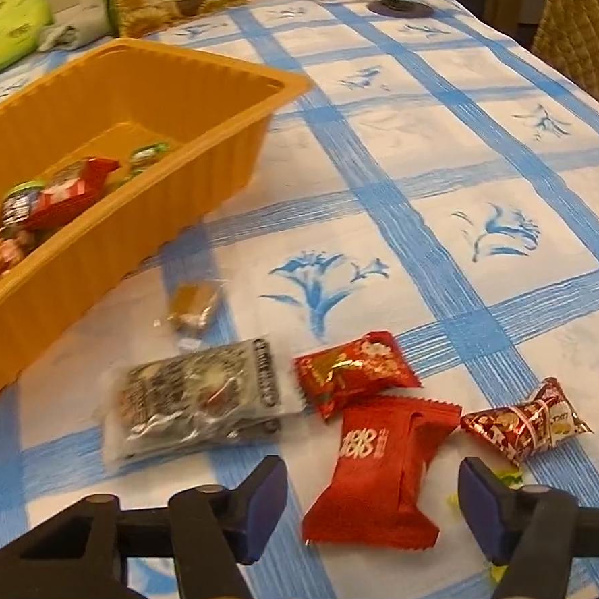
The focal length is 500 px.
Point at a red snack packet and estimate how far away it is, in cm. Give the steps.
Location: (350, 372)
Edges: (346, 344), (364, 396)
Span in pixels = √((364 - 346)² + (396 - 344)²) = 55 px
Physical span ≈ 2.3 cm
Distance = focal length × physical span / span in pixels = 500 × 2.3 / 55 = 20.9 cm
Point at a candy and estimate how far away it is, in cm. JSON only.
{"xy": [529, 427], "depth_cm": 19.1}
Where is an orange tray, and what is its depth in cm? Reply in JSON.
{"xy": [65, 116], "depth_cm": 30.1}
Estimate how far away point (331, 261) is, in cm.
26.1
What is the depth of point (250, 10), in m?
0.520
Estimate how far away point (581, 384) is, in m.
0.225
